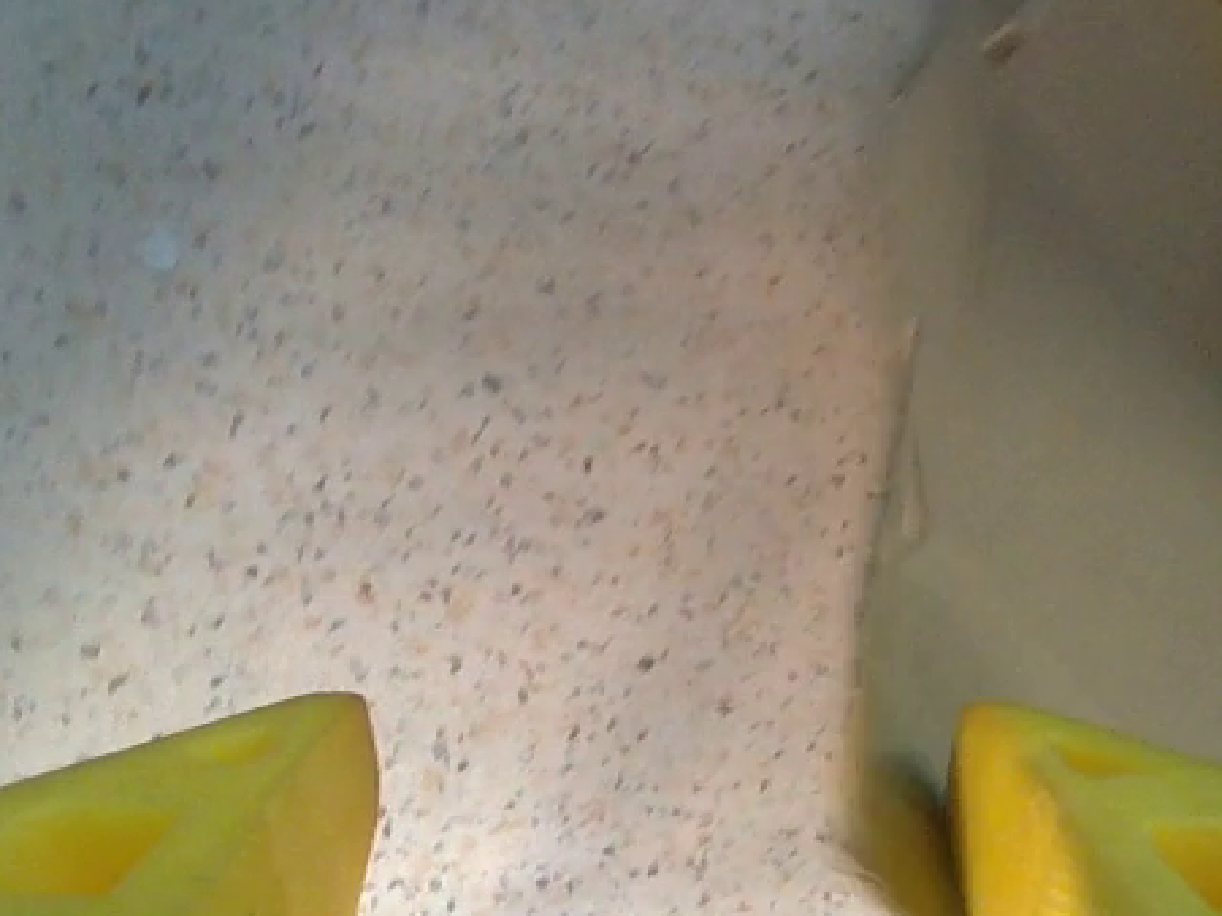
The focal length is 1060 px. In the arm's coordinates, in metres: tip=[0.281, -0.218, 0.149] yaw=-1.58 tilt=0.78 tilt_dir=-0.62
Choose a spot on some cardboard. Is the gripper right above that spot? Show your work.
Cardboard: pixel (1180, 188)
Going straight down, the gripper lands at: (325, 624)
Gap right in the image ≈ 0.253 m
Gap up in the image ≈ 0.127 m
Image right, in the arm's axes = (cos(yaw), sin(yaw)) = (cos(-1.58), sin(-1.58)) = (-0.009, -1.000)
Image up, in the arm's axes = (-sin(yaw), cos(yaw)) = (1.000, -0.009)
Move = gap right * image right + gap up * image up = 0.253 * (-0.009, -1.000) + 0.127 * (1.000, -0.009) = (0.125, -0.254) m
New position = tip + move = (0.281, -0.218) + (0.125, -0.254) = (0.406, -0.472) m
Length of the move = sqrt(0.125^2 + (-0.254)^2) = 0.283 m
Lined up (within 0.02 m)? 0.283 >= 0.02, so no
